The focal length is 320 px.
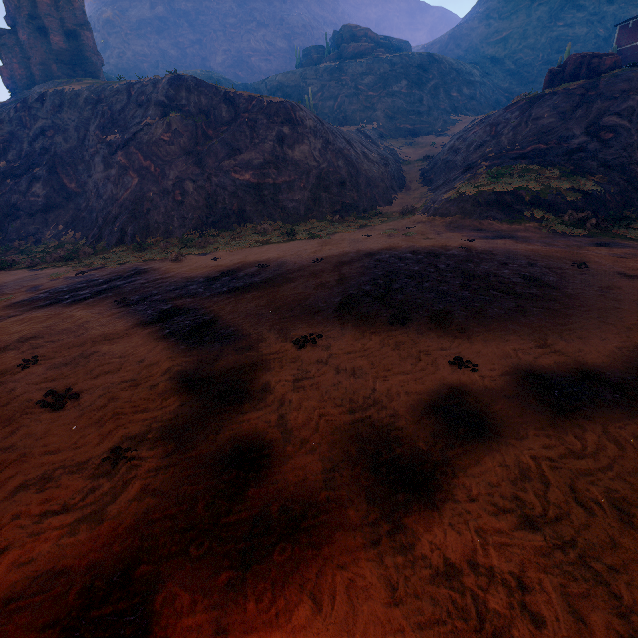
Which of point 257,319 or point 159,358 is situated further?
point 257,319

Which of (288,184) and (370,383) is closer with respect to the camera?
(370,383)

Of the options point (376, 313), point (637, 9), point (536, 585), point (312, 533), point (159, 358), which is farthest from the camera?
point (637, 9)

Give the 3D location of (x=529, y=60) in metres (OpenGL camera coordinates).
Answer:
(37.07, 45.49, -56.09)

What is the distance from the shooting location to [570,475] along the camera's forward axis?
3975 millimetres

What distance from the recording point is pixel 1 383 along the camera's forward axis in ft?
24.6

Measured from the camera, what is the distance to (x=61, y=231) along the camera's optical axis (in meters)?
25.5

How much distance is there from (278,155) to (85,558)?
27.0 m

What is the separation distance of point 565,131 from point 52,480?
30120mm

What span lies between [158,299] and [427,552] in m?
11.6

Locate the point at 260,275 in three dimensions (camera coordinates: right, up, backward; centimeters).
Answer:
(-250, 186, -1366)

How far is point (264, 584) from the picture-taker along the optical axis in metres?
3.33

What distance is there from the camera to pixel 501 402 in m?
5.32

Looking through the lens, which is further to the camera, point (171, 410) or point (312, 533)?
point (171, 410)

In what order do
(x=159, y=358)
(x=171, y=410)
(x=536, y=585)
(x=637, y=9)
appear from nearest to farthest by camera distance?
(x=536, y=585) < (x=171, y=410) < (x=159, y=358) < (x=637, y=9)

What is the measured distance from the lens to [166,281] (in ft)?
45.8

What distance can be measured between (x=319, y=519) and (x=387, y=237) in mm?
16388

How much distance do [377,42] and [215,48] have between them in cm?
3786

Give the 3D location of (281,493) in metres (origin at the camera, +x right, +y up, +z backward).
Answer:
(-0.50, -2.35, -4.28)

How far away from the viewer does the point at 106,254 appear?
67.2ft

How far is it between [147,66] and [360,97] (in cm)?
5015

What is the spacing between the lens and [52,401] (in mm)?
6625

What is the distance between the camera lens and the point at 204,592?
10.9 feet
